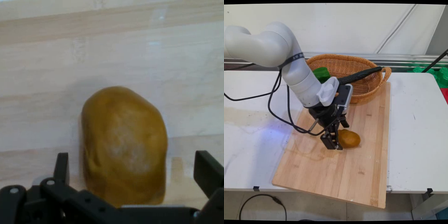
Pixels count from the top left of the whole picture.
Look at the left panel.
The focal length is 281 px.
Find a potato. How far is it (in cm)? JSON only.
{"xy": [124, 145], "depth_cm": 18.1}
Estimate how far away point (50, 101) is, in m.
0.246
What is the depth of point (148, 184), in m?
0.178
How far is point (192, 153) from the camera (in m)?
0.228
